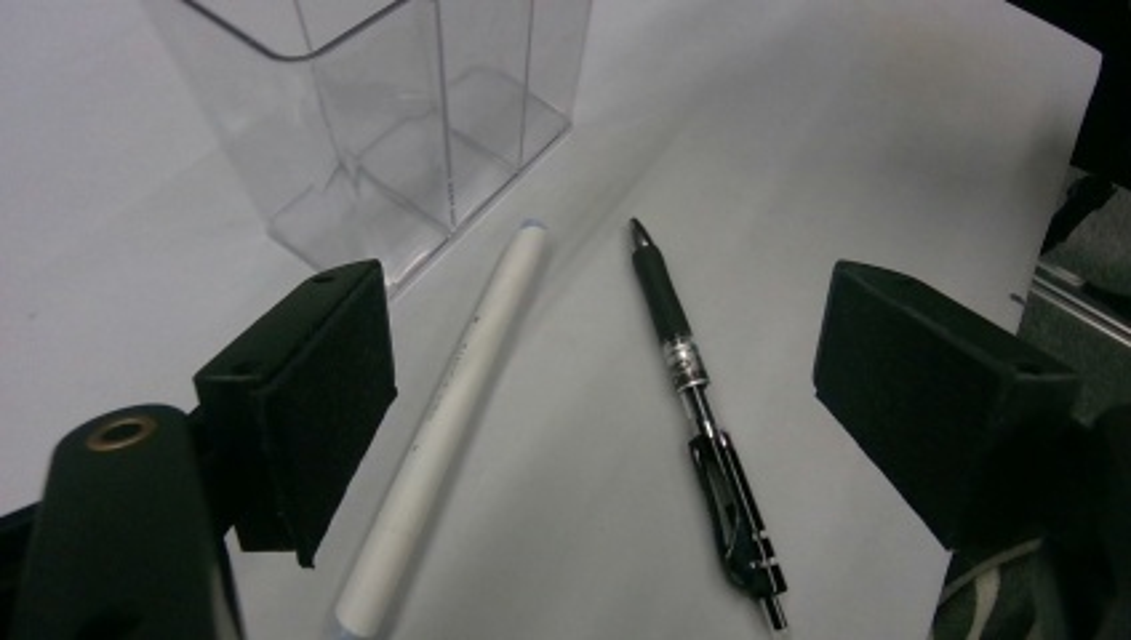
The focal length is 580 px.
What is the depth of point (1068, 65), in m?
0.319
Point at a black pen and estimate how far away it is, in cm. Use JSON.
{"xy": [742, 545], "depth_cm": 17.5}
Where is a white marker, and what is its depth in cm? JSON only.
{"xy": [366, 596], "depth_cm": 16.0}
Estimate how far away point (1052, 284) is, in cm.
103.4
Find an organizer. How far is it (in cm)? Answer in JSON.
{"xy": [388, 105], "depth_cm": 14.8}
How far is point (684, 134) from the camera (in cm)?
26.5
